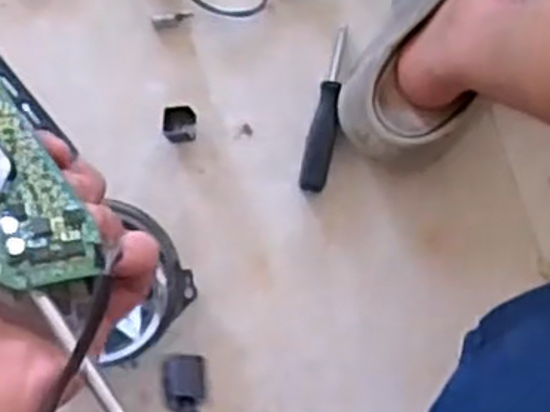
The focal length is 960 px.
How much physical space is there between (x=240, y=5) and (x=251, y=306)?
0.858ft

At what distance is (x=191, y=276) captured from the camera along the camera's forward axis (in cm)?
79.9

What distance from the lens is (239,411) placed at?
0.826 m

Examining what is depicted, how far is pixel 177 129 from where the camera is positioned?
806 mm

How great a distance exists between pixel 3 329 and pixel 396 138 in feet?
1.727

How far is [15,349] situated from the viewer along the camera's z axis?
31.6cm

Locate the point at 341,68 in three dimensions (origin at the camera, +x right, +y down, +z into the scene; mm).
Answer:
(59, -121, 844)

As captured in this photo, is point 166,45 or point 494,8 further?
point 166,45

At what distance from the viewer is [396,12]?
0.831m

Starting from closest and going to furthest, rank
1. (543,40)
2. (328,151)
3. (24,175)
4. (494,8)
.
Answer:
1. (24,175)
2. (543,40)
3. (494,8)
4. (328,151)

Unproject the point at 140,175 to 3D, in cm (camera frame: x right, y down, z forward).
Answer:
(-11.6, -2.6, 83.3)

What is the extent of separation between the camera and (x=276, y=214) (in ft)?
2.728

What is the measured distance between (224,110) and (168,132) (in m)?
0.058

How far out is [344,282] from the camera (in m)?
0.838

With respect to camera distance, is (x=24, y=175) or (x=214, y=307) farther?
(x=214, y=307)

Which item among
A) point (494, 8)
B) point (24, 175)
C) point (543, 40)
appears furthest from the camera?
point (494, 8)

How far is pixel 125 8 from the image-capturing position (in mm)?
830

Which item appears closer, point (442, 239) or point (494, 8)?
point (494, 8)

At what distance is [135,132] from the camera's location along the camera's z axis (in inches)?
32.76

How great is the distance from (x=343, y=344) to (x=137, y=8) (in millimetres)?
341

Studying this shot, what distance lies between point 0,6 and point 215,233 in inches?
10.41

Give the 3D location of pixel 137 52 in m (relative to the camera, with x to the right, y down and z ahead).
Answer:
(-0.119, -0.133, 0.833)

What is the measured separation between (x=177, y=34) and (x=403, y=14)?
0.644 ft
